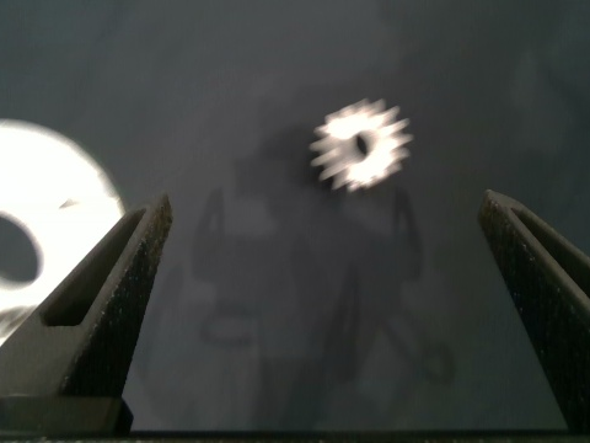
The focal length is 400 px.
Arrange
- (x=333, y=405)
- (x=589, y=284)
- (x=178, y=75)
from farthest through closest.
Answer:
(x=333, y=405) > (x=178, y=75) > (x=589, y=284)

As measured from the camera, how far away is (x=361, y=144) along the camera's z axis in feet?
0.685

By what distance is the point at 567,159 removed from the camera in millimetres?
224

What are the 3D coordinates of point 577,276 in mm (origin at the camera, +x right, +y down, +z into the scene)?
(65, 13, 93)

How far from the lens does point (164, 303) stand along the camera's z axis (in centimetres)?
24.0

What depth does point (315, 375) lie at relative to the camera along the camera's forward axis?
24.7 cm

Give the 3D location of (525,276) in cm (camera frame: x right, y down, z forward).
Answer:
(5.9, 1.4, 10.2)

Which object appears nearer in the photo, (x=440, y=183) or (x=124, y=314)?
(x=124, y=314)

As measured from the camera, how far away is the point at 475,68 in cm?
21.7

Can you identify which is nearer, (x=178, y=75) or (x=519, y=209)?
(x=519, y=209)

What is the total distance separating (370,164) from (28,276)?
21.0 cm

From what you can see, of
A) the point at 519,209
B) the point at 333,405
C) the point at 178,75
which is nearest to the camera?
the point at 519,209

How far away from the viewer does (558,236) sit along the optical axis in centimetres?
10.2

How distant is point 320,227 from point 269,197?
34 mm

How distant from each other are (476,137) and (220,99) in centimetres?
14.3

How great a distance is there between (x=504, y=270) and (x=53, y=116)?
23.5 cm

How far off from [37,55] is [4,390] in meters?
0.216

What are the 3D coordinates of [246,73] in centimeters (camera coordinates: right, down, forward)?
(-2.7, -8.1, 21.8)

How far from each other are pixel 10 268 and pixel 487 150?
0.942 feet

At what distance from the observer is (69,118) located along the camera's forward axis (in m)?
0.222

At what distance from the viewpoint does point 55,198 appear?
8.80 inches

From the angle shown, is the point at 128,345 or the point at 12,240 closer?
the point at 128,345

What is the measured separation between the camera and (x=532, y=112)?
220 mm
